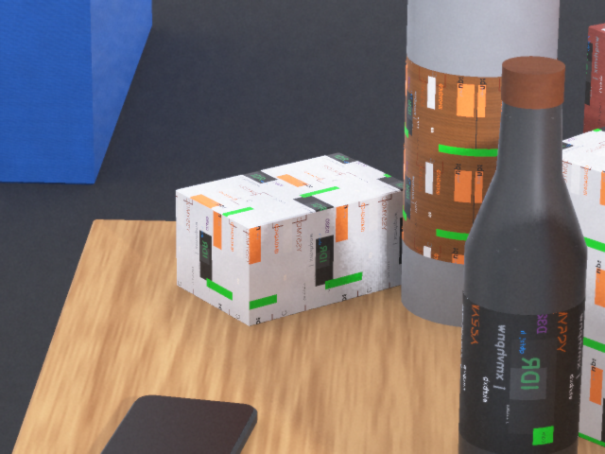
**Question:** For this image, determine the depth of the box at pixel (290, 237). In feet, please. Round it. Just the number.
**Answer:** 5

**Question:** What depth would a depth sensor at the camera report for the bottle at pixel (524, 282)? In feet, please. Round it. Just the number.
**Answer:** 4

**Question:** Is distance camera to the spot at (437, 86) smaller than 7 feet? Return a boolean.
**Answer:** True

**Question:** In this picture, how far from the camera is the spot at (496, 351)? In feet, please. Round it. Just the number.
**Answer:** 4

